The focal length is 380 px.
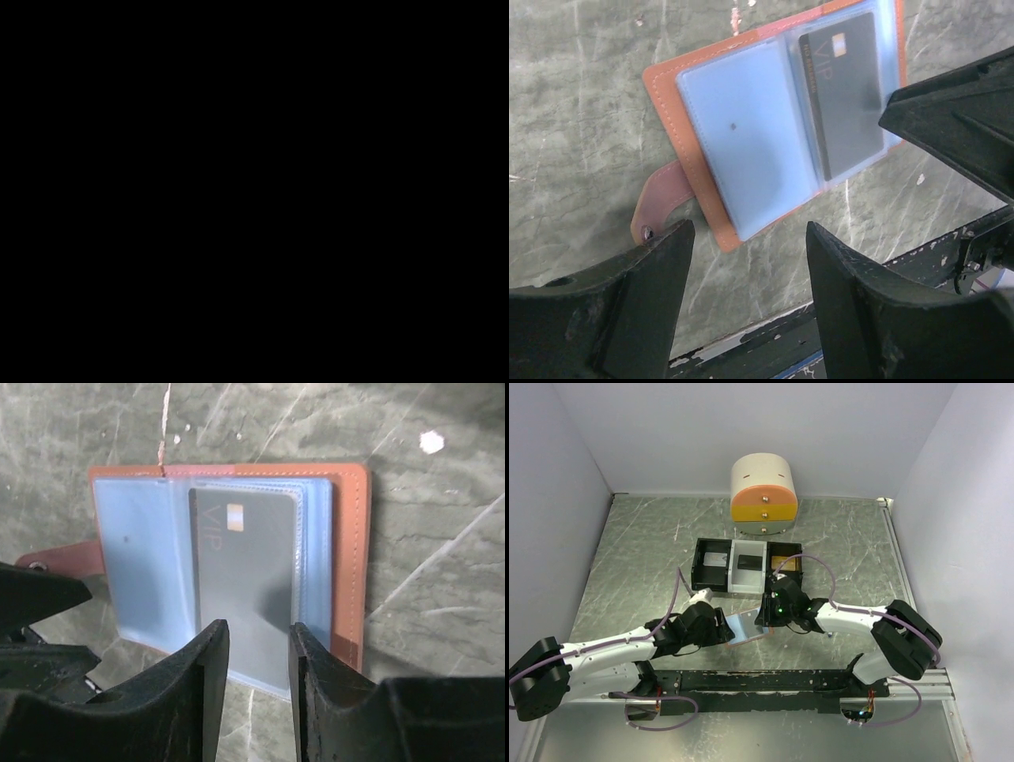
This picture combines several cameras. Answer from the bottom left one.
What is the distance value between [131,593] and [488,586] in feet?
0.572

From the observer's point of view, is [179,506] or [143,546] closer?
[179,506]

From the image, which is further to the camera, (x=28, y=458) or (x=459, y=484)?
(x=28, y=458)

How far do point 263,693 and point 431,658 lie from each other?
87 millimetres

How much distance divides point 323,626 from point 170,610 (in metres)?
0.089

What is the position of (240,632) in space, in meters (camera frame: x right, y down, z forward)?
(-0.006, 0.028, 0.173)

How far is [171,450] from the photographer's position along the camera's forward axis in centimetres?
18.1

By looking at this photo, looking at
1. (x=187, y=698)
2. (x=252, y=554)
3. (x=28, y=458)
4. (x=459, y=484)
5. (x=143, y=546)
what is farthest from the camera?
(x=28, y=458)

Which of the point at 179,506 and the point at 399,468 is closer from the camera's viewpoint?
the point at 399,468

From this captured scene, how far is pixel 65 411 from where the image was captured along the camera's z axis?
21.9cm

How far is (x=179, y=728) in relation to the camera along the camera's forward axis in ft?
0.284

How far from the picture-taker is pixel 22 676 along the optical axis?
0.166 metres

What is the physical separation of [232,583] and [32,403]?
17.7 centimetres

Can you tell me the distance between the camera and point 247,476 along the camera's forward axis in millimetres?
156

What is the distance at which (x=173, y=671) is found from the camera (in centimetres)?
9.5

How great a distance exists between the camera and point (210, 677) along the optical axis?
12.4 cm

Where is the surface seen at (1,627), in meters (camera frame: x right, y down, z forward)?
(-0.139, 0.031, 0.212)

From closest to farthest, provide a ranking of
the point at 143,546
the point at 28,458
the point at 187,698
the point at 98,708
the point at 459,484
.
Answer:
the point at 98,708 → the point at 187,698 → the point at 459,484 → the point at 143,546 → the point at 28,458

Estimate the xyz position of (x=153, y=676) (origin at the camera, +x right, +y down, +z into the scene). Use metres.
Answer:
(-0.024, 0.025, 0.092)

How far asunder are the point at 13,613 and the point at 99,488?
3.36 inches

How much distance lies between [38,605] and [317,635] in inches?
6.40

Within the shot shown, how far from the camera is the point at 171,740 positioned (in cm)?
8.0

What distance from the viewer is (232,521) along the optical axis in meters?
0.159
